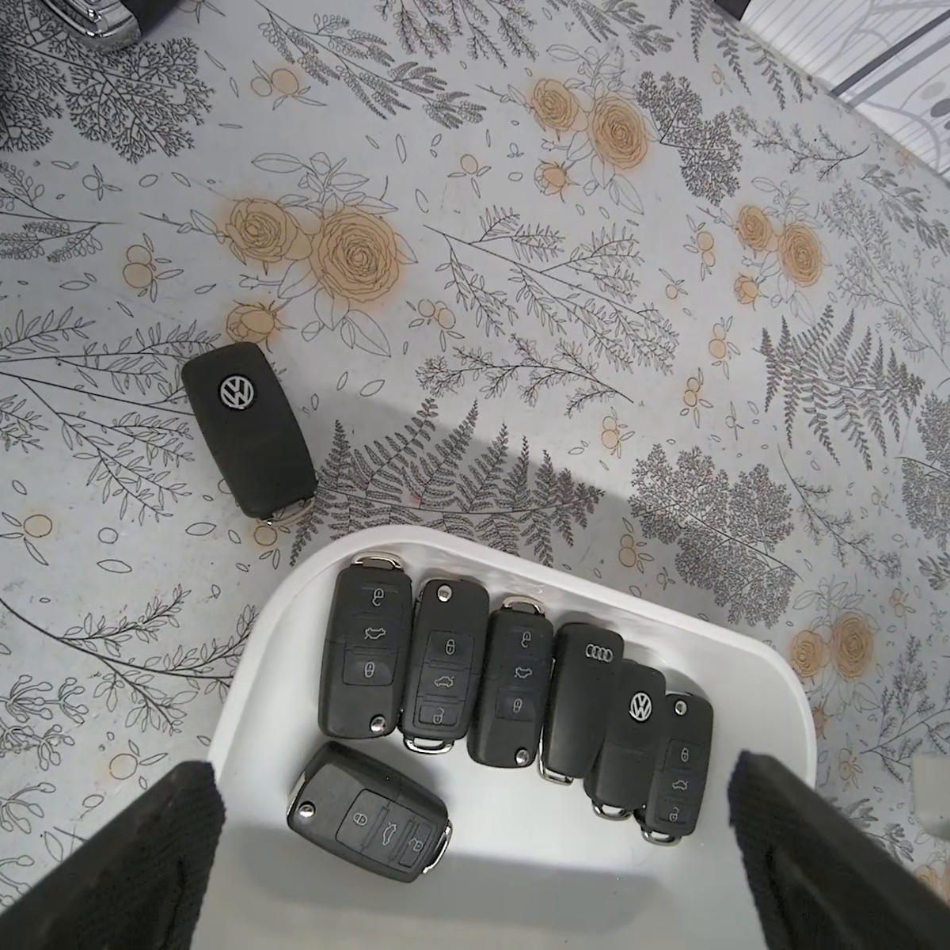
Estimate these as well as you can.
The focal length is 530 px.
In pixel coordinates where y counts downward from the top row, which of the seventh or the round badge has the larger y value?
the seventh

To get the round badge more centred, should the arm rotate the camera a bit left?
yes

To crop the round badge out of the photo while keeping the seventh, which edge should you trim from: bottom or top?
top

